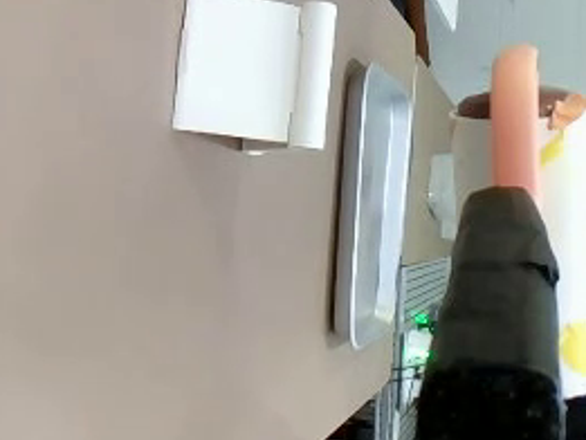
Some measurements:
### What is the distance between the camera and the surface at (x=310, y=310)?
35.3 inches.

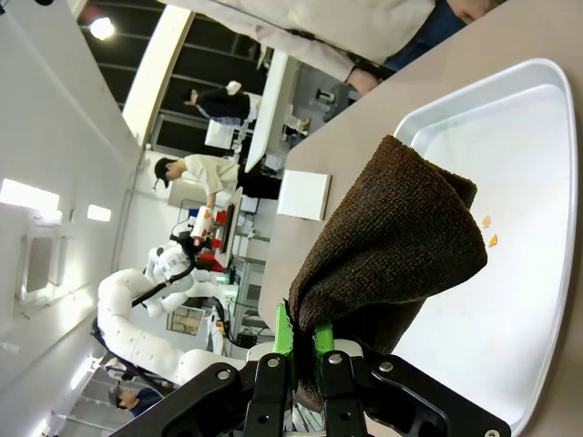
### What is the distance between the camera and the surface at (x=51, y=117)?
84.6 inches.

